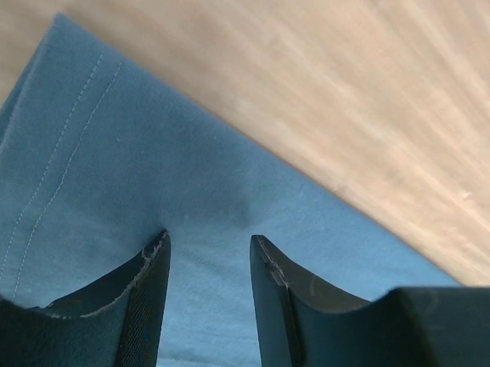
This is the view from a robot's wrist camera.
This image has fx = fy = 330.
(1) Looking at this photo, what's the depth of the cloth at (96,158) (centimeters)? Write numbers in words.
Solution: thirteen centimetres
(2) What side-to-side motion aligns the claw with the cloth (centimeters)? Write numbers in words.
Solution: left by four centimetres
